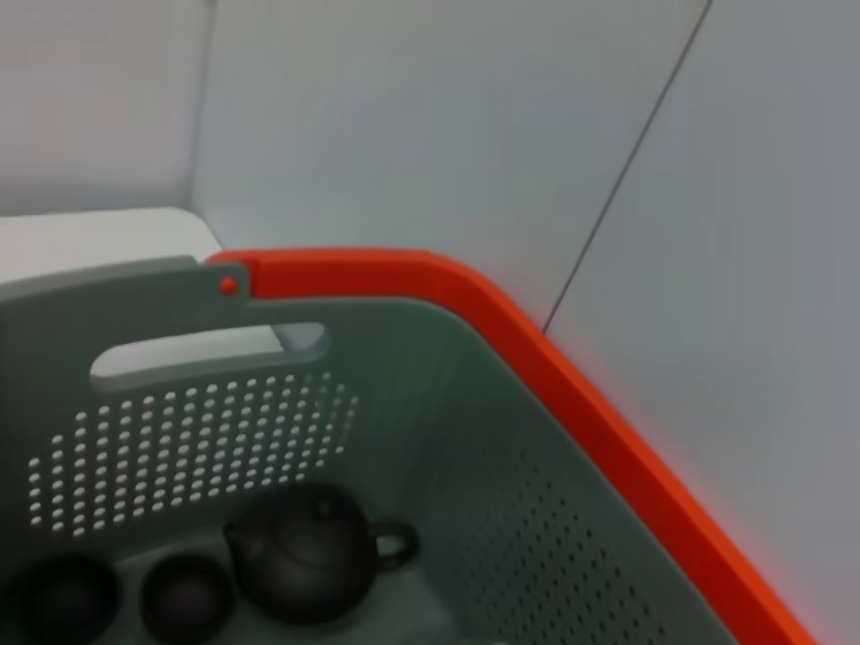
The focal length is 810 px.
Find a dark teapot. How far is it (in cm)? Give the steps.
Pixel: (316, 554)
Edge pixels: (251, 600), (359, 507)
Size in pixels = sqrt((359 - 251)^2 + (600 - 507)^2) = 143 px
True size ≈ 7.2 cm
Depth = focal length * true size / size in pixels = 810 * 7.2 / 143 = 40.8 cm
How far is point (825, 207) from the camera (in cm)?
27.9
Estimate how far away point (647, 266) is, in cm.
34.2
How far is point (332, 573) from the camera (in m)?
0.424
